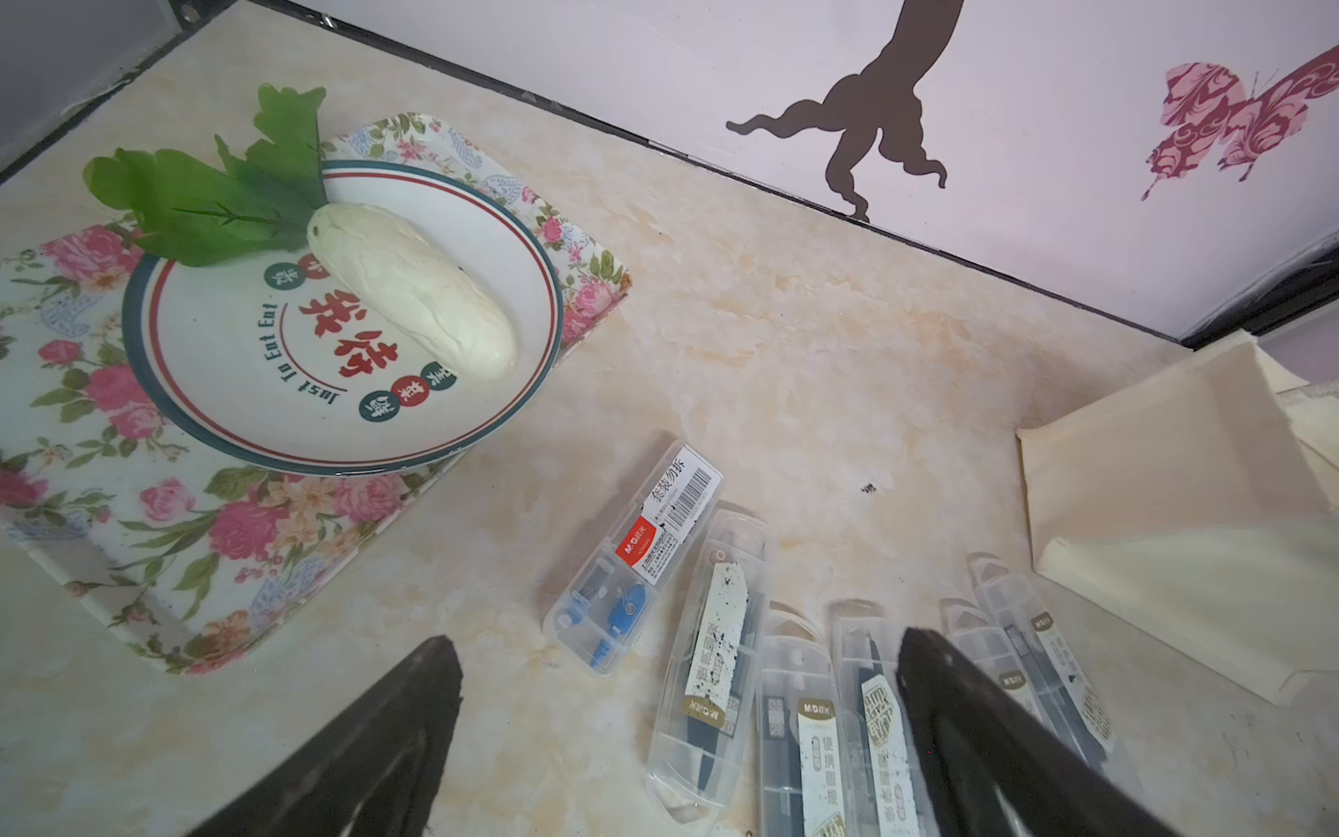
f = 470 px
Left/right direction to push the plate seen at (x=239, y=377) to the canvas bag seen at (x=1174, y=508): right.
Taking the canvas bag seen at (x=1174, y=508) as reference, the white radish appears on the left side in the photo.
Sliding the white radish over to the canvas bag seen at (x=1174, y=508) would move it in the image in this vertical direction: down.
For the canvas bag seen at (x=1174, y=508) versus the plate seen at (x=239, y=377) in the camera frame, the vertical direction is down.
